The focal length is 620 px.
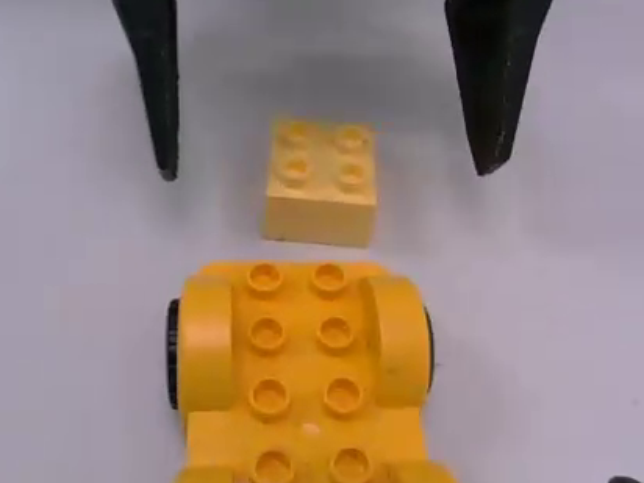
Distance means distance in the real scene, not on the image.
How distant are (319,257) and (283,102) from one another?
7.6 cm

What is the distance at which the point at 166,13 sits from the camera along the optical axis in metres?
0.16

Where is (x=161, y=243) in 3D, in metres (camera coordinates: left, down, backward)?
(0.049, 0.001, -0.186)

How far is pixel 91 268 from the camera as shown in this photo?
6.98 inches

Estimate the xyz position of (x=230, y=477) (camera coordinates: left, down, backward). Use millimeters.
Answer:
(18, 45, -114)

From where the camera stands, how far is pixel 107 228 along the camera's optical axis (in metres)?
0.19

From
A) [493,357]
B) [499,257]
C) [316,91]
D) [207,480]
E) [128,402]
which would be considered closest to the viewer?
[207,480]

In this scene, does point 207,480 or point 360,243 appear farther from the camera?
point 360,243

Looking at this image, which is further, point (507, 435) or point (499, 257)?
point (499, 257)

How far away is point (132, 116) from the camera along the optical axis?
22.3 cm

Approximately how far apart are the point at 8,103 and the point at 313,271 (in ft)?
0.46

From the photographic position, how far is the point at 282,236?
0.19m

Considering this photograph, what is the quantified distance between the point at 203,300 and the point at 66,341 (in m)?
0.05

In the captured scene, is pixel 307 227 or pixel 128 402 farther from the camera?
pixel 307 227

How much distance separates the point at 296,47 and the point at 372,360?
166 millimetres

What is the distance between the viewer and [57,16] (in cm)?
25.9

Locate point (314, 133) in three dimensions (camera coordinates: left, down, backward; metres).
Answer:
(0.002, -0.033, -0.195)

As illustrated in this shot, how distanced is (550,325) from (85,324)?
5.27 inches

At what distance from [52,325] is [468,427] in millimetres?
115

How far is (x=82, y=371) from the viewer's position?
0.15 m

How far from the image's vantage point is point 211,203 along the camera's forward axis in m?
0.20

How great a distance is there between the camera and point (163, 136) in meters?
0.16

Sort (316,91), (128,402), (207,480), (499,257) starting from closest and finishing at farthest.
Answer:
(207,480) < (128,402) < (499,257) < (316,91)
